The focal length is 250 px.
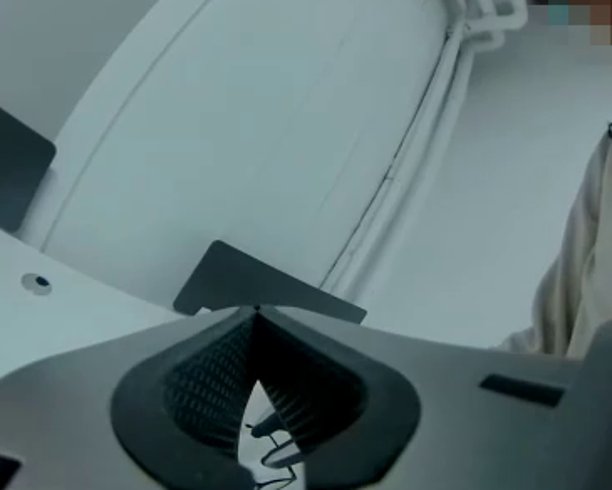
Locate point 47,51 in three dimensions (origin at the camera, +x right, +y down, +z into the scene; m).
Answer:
(-0.761, -0.548, 0.361)

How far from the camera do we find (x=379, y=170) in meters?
1.147

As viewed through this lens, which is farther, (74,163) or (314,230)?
(314,230)

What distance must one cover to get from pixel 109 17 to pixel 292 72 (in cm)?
64.5

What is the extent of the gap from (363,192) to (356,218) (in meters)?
0.124

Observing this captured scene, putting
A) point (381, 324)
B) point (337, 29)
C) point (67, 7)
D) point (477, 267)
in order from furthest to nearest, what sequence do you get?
point (381, 324) → point (477, 267) → point (337, 29) → point (67, 7)

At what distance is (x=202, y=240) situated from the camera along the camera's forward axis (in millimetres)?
741

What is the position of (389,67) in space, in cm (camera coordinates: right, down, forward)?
(42.3, -78.4, 98.5)

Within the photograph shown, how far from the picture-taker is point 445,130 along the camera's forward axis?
1.270 meters

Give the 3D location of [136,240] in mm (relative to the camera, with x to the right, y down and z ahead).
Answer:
(-470, 6, 617)

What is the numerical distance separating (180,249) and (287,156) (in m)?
0.464

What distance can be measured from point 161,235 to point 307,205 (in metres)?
0.530

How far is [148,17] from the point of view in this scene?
0.382 m

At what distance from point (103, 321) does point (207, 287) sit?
288 mm

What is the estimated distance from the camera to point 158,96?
502 mm

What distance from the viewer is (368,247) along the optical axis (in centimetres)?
112.4

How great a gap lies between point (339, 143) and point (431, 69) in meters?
0.861

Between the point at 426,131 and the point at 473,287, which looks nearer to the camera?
the point at 473,287

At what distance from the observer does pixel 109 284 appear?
24.11 inches

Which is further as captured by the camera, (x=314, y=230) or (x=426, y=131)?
(x=426, y=131)

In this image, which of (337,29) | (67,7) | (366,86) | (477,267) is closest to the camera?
(67,7)

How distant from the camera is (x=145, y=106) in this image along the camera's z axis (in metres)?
0.493

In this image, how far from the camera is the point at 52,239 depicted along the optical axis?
0.473m
